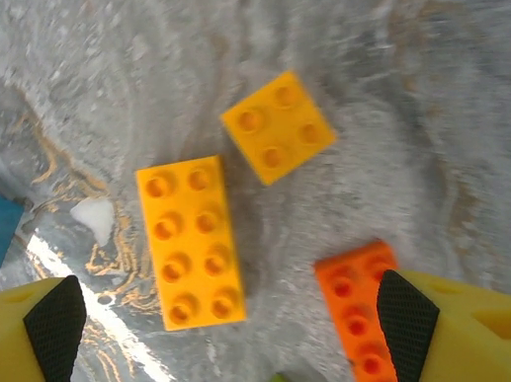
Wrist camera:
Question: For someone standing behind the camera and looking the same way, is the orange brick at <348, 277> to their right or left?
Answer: right

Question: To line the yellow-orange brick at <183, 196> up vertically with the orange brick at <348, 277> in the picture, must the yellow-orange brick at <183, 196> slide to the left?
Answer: no

